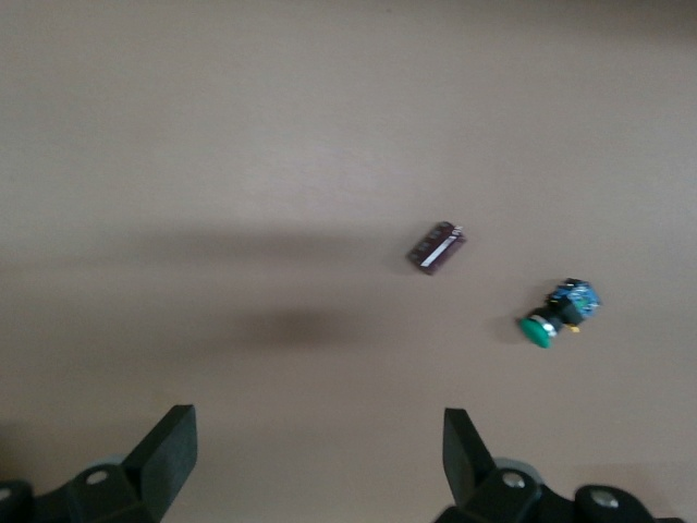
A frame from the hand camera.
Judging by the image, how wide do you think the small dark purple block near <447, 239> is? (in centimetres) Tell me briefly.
Width-wise, the small dark purple block near <447, 239> comes in at 3.1 centimetres.
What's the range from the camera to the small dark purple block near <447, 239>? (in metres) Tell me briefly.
The range from the camera to the small dark purple block near <447, 239> is 0.415 metres.
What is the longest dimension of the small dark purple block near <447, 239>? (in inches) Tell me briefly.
The overall length of the small dark purple block near <447, 239> works out to 2.2 inches.
